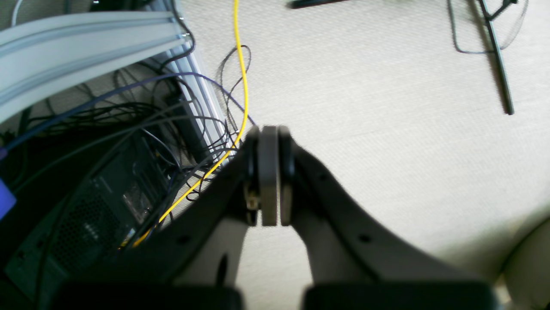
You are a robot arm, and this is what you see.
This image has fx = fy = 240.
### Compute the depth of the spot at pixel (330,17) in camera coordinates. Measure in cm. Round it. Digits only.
53

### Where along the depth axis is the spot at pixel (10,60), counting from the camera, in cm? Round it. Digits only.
18

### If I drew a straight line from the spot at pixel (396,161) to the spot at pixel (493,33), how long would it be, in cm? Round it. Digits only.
38

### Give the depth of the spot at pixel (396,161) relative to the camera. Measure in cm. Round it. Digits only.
72

